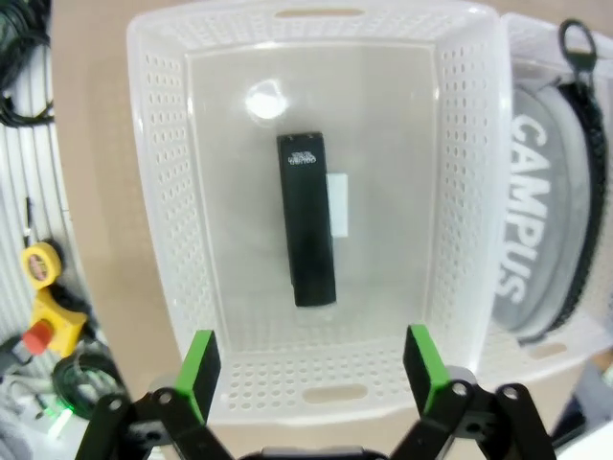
From the camera's point of view, which is nearer: the pouch or the yellow button box?
Answer:
The pouch
Measured side to side, is the stapler larger than 57 mm?
Answer:
Nope
Measure the stapler for me, longest side. (in mm)
Answer:
112 mm
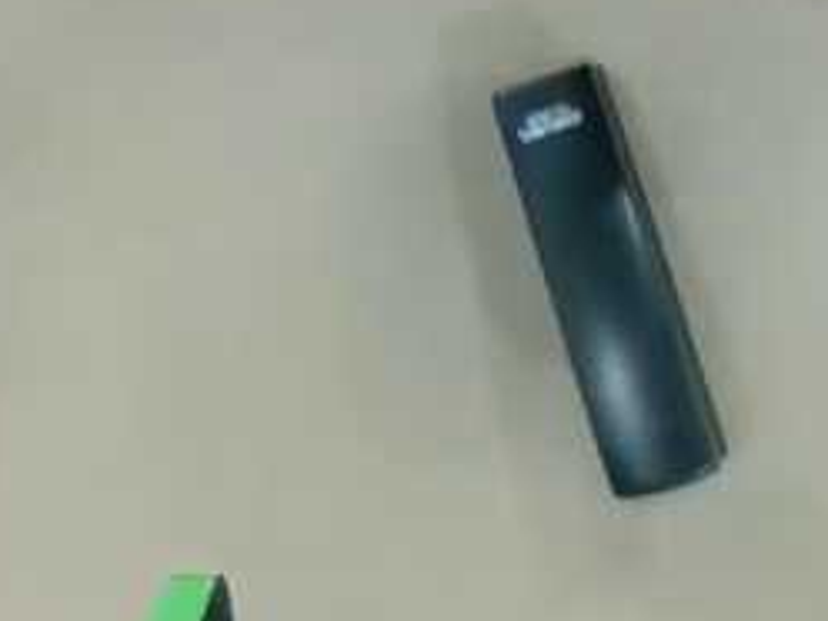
From the camera's point of view, which is nearer: the black stapler or the counter?
Answer:
The black stapler
Measure the black stapler for me, longest side. (in mm)
Answer:
108 mm
